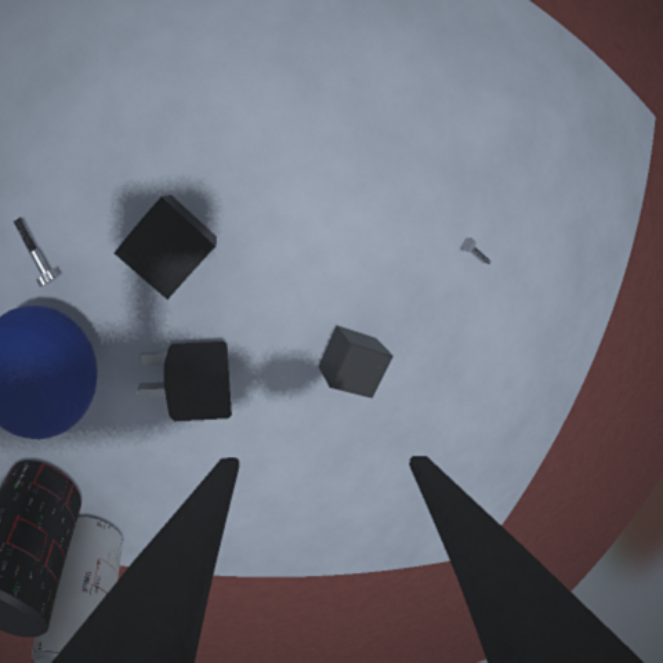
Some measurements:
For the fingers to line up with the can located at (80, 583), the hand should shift 16.3 centimeters to the left.
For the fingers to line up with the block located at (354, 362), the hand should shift 2.2 centimeters to the right.
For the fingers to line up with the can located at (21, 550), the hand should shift 17.7 centimeters to the left.
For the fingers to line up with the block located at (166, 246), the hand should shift 7.3 centimeters to the left.
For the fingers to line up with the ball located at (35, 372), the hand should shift 13.2 centimeters to the left.
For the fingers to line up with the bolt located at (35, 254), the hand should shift 15.9 centimeters to the left.
